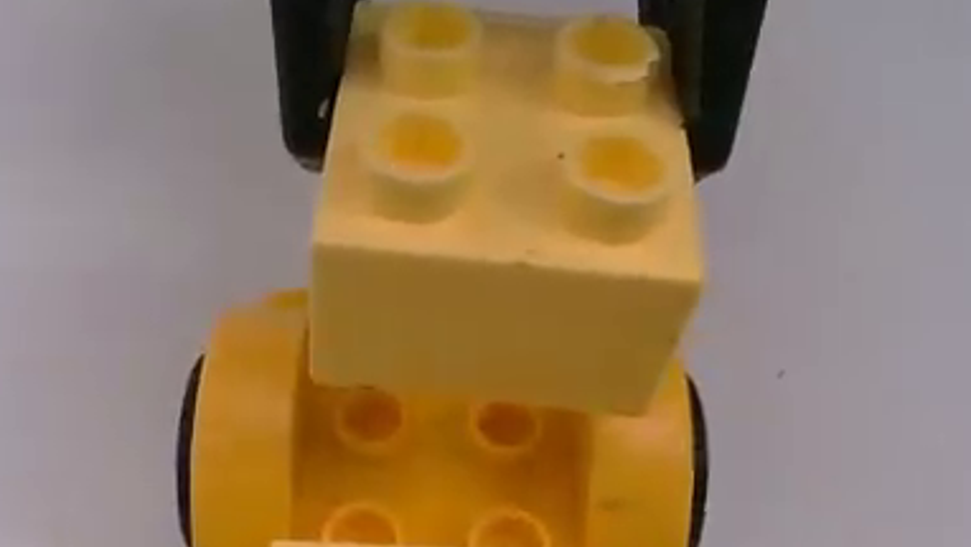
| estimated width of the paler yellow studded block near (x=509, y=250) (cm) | 3.1 |
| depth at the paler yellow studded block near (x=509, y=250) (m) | 0.081 |
